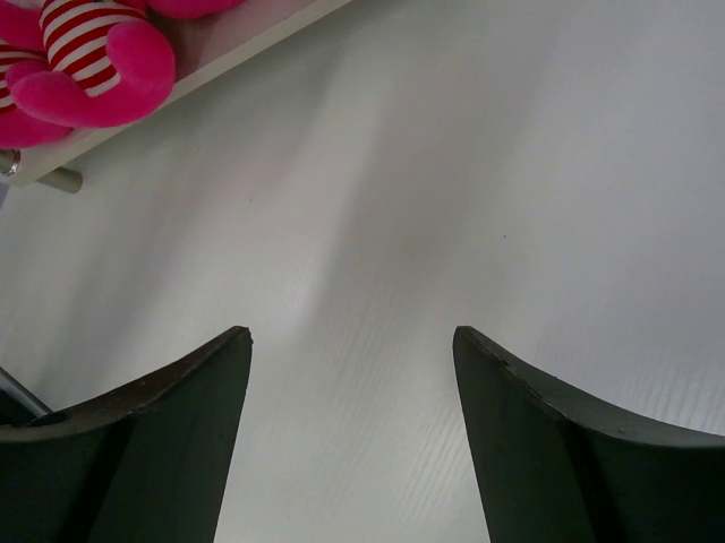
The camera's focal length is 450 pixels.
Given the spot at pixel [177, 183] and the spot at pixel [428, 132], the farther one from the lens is the spot at pixel [177, 183].
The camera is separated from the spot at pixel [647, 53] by 28 cm.
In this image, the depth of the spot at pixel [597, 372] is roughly 27 cm.
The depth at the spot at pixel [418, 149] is 34 cm.
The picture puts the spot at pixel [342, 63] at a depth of 37 cm.
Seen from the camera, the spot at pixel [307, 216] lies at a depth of 36 cm.
